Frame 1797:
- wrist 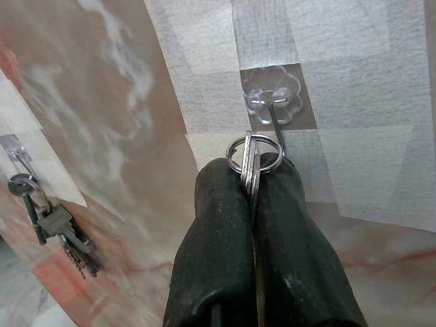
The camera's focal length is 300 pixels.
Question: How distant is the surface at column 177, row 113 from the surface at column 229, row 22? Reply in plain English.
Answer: The segment joining the surface at column 229, row 22 and the surface at column 177, row 113 has a length of 48 millimetres.

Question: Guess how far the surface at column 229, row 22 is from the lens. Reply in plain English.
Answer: The surface at column 229, row 22 has a depth from the camera of 101 millimetres.

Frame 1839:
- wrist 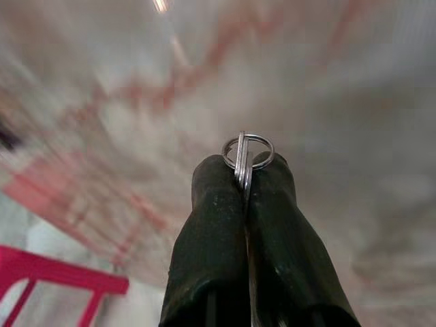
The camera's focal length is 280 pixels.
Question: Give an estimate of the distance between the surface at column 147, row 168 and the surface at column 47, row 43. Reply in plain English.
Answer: The surface at column 47, row 43 lies at a distance from the surface at column 147, row 168 of about 96 millimetres.

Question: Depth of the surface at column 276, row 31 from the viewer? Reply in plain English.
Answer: The distance from the camera to the surface at column 276, row 31 is 91 millimetres.

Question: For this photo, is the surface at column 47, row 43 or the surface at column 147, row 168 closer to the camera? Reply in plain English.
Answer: Comparing the surface at column 47, row 43 with the surface at column 147, row 168, the nearer to the camera is the surface at column 47, row 43.

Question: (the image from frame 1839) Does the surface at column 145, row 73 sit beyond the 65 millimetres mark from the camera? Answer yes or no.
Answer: Yes.

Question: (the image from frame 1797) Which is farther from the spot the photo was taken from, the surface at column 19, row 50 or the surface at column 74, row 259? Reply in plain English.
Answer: Of the two, the surface at column 19, row 50 and the surface at column 74, row 259, the farther is the surface at column 74, row 259.

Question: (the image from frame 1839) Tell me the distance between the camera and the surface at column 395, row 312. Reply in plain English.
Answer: The surface at column 395, row 312 has a depth from the camera of 268 millimetres.

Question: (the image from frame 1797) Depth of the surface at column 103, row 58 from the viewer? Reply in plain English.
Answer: Along the camera's viewing axis, the surface at column 103, row 58 is 137 millimetres out.

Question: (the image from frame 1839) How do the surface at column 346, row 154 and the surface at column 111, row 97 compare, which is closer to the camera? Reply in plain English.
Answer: Looking at the surface at column 346, row 154 and the surface at column 111, row 97, the camera sits closer to the surface at column 346, row 154.

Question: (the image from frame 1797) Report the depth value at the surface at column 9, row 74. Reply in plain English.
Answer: Relative to the camera, the surface at column 9, row 74 sits at a depth of 180 millimetres.

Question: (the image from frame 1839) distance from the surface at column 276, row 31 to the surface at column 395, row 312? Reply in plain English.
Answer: The surface at column 276, row 31 and the surface at column 395, row 312 are 308 millimetres apart.

